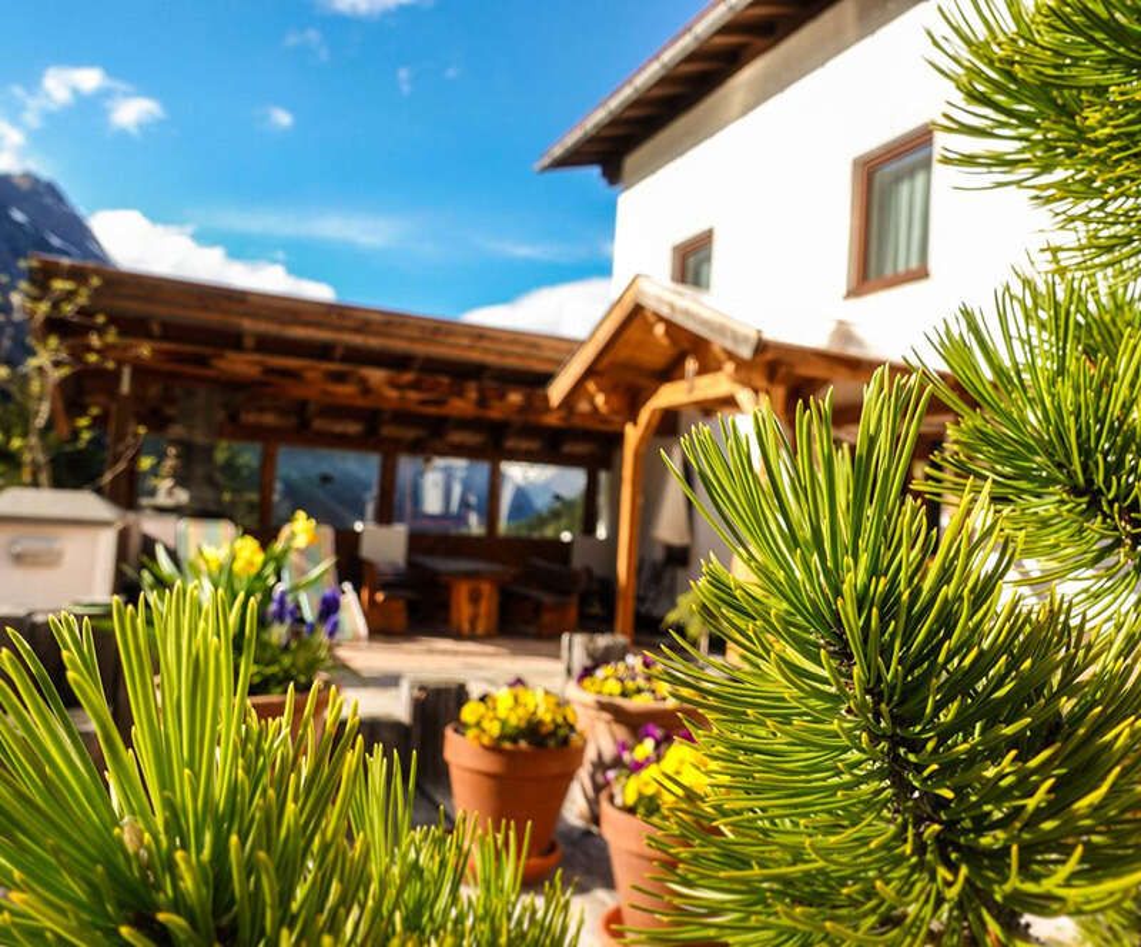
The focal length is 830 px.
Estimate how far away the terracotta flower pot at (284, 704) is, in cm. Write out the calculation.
Opposite edges: (249, 702), (333, 687)
Physical size ~ 28.0 cm
Size in the image = sqrt((333 - 249)**2 + (702 - 687)**2) = 85 px
Distance = focal length * physical size / size in the image = 830 * 28.0 / 85 = 273.4 cm
